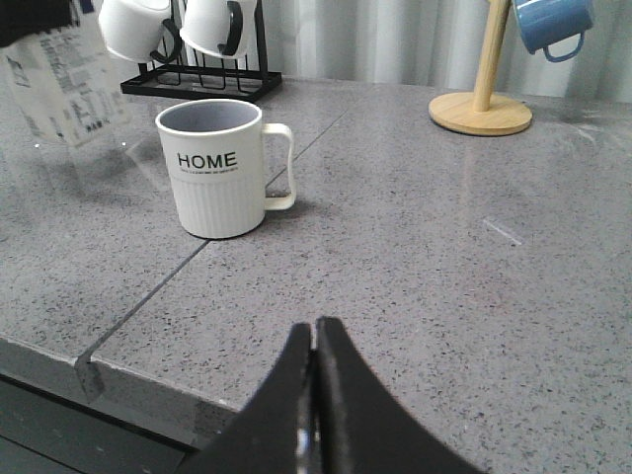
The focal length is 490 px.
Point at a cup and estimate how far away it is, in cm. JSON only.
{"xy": [211, 137], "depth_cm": 35.7}
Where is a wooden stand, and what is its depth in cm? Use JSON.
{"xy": [479, 113], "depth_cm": 61.9}
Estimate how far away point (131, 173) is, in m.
0.521
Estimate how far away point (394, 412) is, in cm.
7.5
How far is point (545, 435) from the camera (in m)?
0.251
